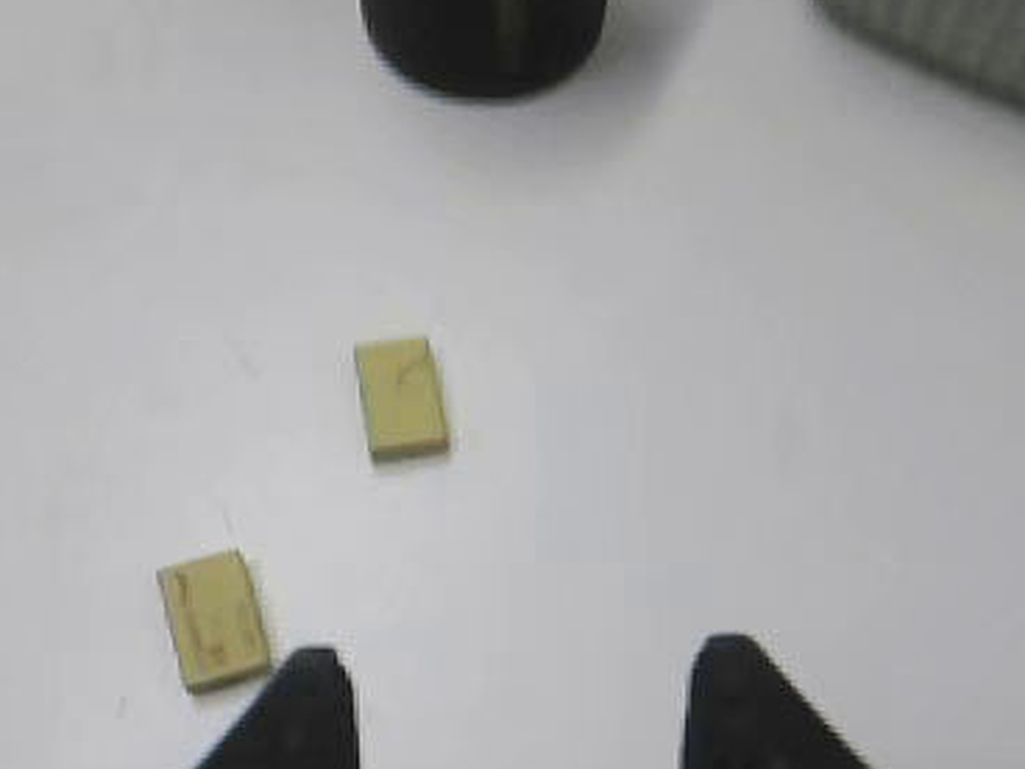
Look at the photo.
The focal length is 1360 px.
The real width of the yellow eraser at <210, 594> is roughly 2.1 centimeters.
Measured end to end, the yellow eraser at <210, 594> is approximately 3.2 centimeters.
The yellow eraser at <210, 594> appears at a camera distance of 33.8 centimeters.
